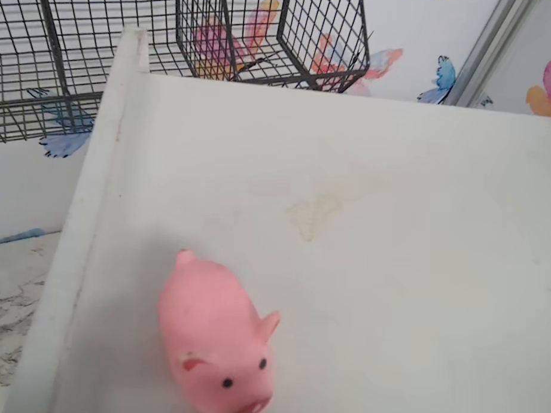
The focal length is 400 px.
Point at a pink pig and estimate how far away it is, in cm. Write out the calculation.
Position in the image: (216, 335)
Opposite edges: (163, 333), (268, 344)
Size in the image = √((268 − 163)² + (344 − 333)²) = 106 px
Physical size ≈ 3.0 cm
Distance = focal length × physical size ÷ size in the image = 400 × 3.0 ÷ 106 = 11.3 cm
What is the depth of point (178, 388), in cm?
12.6
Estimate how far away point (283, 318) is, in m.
0.146
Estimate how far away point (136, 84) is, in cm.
21.2
